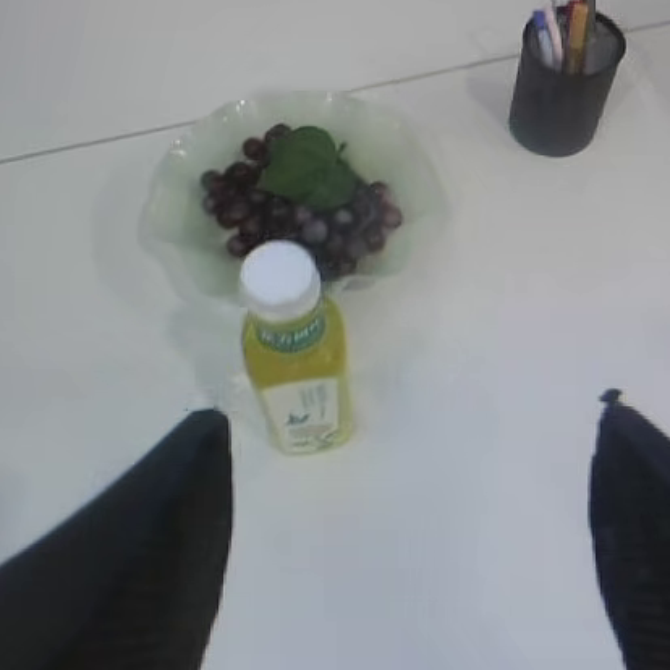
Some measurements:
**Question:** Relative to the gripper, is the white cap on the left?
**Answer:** yes

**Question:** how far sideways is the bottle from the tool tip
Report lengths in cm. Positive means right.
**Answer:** -6.0

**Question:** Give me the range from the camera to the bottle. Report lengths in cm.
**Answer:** 44.8

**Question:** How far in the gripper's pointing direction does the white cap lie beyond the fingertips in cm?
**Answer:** 27.0

